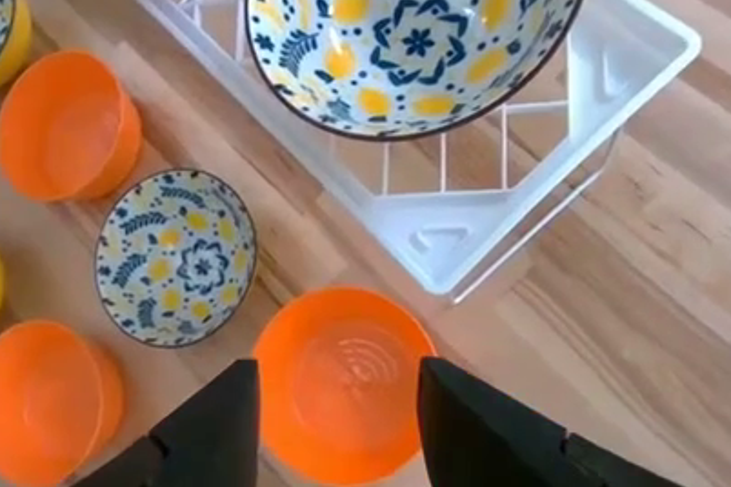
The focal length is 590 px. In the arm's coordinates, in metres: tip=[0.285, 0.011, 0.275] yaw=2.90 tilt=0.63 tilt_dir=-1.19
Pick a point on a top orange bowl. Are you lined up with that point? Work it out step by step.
Top orange bowl: at (344, 344)
Going straight down, the gripper lands at: (486, 370)
Gap right in the picture: about -0.091 m
Gap up in the picture: about 0.018 m
Picture right, in the arm's axes = (cos(yaw), sin(yaw)) = (cos(2.90), sin(2.90)) = (-0.971, 0.239)
Picture up, in the arm's axes = (-sin(yaw), cos(yaw)) = (-0.239, -0.971)
Move = gap right * picture right + gap up * picture up = -0.091 * (-0.971, 0.239) + 0.018 * (-0.239, -0.971) = (0.084, -0.039) m
New position = tip + move = (0.285, 0.011) + (0.084, -0.039) = (0.369, -0.028) m
Length of the move = sqrt(0.084^2 + (-0.039)^2) = 0.093 m
Lined up (within 0.02 m)? 0.093 >= 0.02, so no
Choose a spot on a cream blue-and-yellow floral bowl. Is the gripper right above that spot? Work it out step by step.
Cream blue-and-yellow floral bowl: at (179, 242)
Going straight down, the gripper lands at: (486, 370)
Gap right in the picture: about -0.211 m
Gap up in the picture: about 0.093 m
Picture right, in the arm's axes = (cos(yaw), sin(yaw)) = (cos(2.90), sin(2.90)) = (-0.971, 0.239)
Picture up, in the arm's axes = (-sin(yaw), cos(yaw)) = (-0.239, -0.971)
Move = gap right * picture right + gap up * picture up = -0.211 * (-0.971, 0.239) + 0.093 * (-0.239, -0.971) = (0.183, -0.141) m
New position = tip + move = (0.285, 0.011) + (0.183, -0.141) = (0.468, -0.130) m
Length of the move = sqrt(0.183^2 + (-0.141)^2) = 0.231 m
Lined up (within 0.02 m)? 0.231 >= 0.02, so no
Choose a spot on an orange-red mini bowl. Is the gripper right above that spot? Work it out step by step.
Orange-red mini bowl: at (46, 409)
Going straight down, the gripper lands at: (486, 370)
Gap right in the picture: about -0.332 m
Gap up in the picture: about -0.033 m
Picture right, in the arm's axes = (cos(yaw), sin(yaw)) = (cos(2.90), sin(2.90)) = (-0.971, 0.239)
Picture up, in the arm's axes = (-sin(yaw), cos(yaw)) = (-0.239, -0.971)
Move = gap right * picture right + gap up * picture up = -0.332 * (-0.971, 0.239) + (-0.033) * (-0.239, -0.971) = (0.330, -0.047) m
New position = tip + move = (0.285, 0.011) + (0.330, -0.047) = (0.615, -0.036) m
Length of the move = sqrt(0.330^2 + (-0.047)^2) = 0.333 m
Lined up (within 0.02 m)? 0.333 >= 0.02, so no
